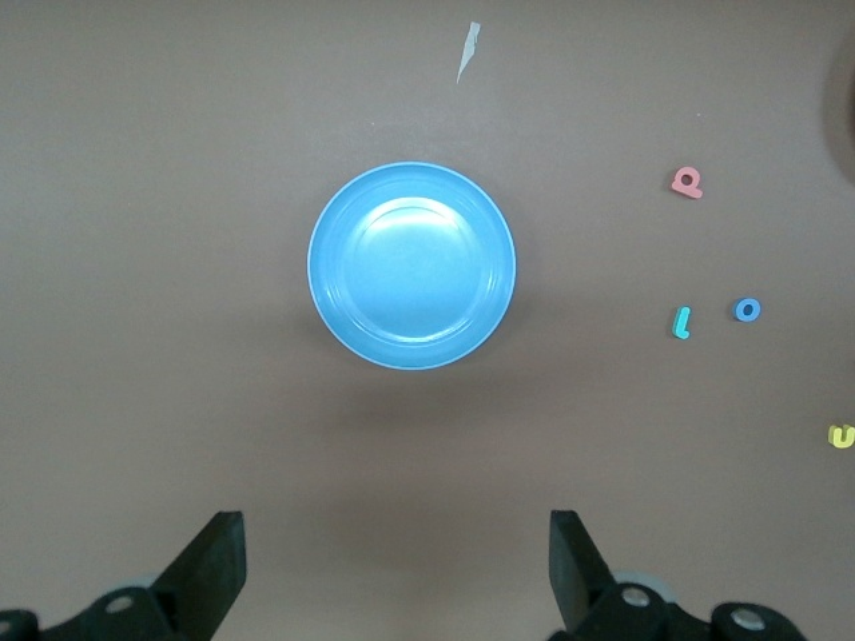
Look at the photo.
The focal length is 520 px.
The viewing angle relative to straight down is 11°.
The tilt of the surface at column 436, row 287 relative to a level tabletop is 2°.
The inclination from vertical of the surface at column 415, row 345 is 60°.
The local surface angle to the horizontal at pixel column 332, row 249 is 25°.
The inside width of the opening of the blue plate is 7 inches.
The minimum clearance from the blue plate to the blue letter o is 9 inches.
